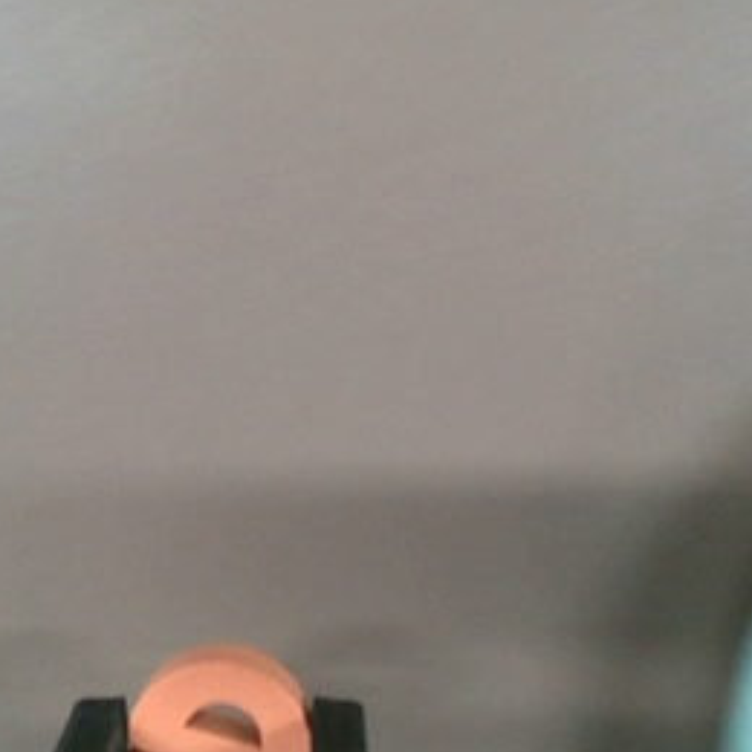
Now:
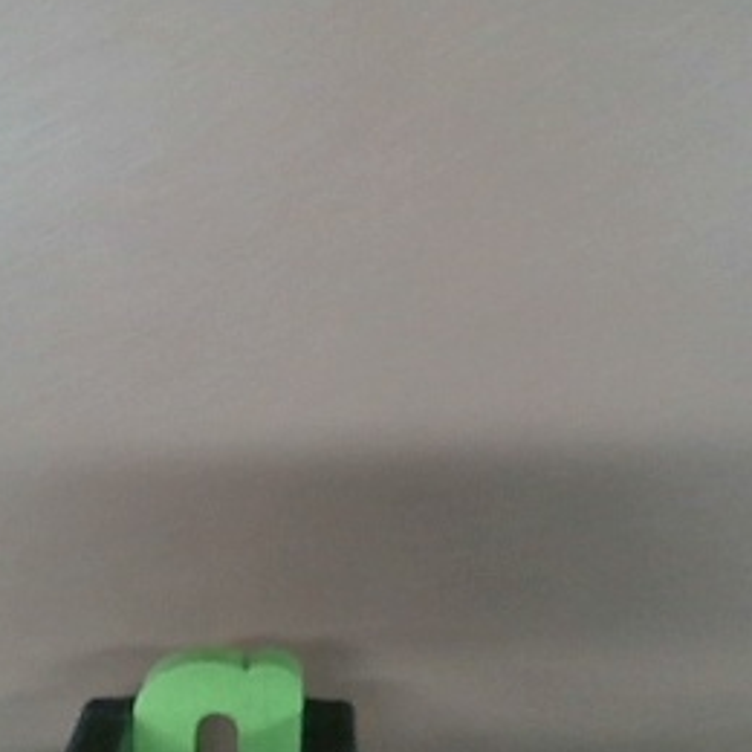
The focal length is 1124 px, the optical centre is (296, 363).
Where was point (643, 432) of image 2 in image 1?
[47, 115]
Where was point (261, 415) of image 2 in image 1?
out of view
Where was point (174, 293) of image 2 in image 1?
out of view
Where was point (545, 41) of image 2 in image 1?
out of view
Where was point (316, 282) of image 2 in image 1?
out of view
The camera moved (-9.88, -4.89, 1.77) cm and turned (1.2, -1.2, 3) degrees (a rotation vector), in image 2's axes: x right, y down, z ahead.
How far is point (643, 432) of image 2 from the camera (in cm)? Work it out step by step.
In image 1: (47, 115)
Lens distortion: small
Corrected for the turn = (47, 115) rotated by (-1.2, 1.2, -3) degrees = (61, 153)
Shift in x = 61 - 643 = -582 px
Pixels from centre = 61 - 296 = -235 px
Depth = (focal length * move right - pixels from centre * move ahead) / shift = (1124 * (-9.88) - (-235) * 1.77) / (-582) = (-11105.12 - (-415.95)) / (-582) = -10689.17 / (-582) = 18.4 cm
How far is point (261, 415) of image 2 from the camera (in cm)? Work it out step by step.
In image 1: out of view, so can't triangulate
Estimated depth: about 17.7 cm
